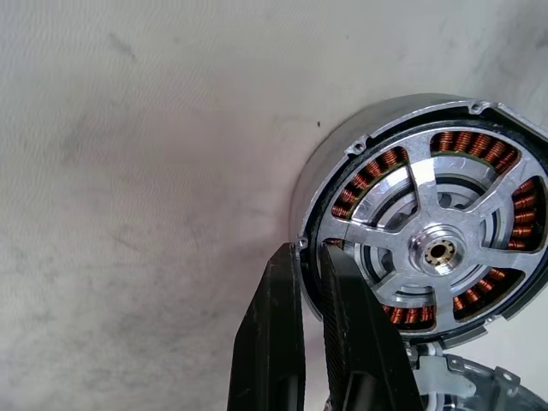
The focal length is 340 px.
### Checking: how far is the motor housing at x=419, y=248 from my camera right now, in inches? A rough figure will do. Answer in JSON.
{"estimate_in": 4}

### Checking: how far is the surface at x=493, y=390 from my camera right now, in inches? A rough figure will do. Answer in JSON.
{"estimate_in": 4}

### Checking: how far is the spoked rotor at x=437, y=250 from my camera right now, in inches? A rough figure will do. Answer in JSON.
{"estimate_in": 4}

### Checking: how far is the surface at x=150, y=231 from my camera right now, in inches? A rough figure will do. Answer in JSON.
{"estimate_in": 4}

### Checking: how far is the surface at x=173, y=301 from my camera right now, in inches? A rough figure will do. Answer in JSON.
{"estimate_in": 5}

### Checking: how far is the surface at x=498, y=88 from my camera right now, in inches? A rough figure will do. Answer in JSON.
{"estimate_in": 5}

